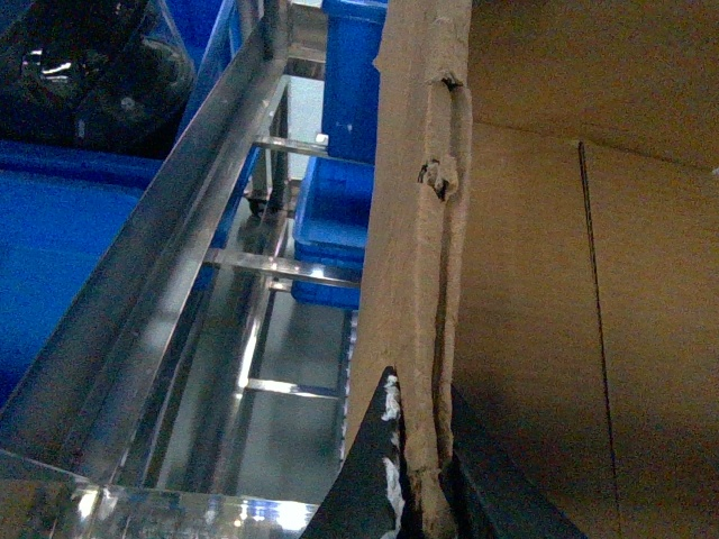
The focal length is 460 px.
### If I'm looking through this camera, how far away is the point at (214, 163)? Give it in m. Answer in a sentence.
In camera coordinates, the point at (214, 163) has a depth of 0.519 m.

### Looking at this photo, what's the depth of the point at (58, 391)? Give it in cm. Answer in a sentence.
Along the camera's viewing axis, the point at (58, 391) is 27.3 cm out.

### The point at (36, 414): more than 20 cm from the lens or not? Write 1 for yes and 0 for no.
1

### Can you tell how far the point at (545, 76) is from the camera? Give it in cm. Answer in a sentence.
In this image, the depth of the point at (545, 76) is roughly 29.2 cm.

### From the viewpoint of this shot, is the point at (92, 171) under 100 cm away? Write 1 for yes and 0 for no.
1

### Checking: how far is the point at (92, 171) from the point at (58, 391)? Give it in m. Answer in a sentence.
The distance of the point at (92, 171) from the point at (58, 391) is about 0.379 m.

